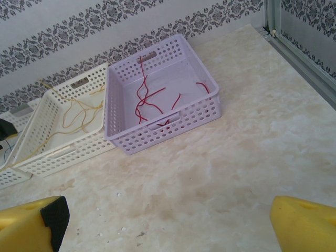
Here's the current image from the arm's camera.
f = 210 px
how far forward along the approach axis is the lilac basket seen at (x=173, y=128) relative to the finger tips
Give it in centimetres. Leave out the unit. 33.3
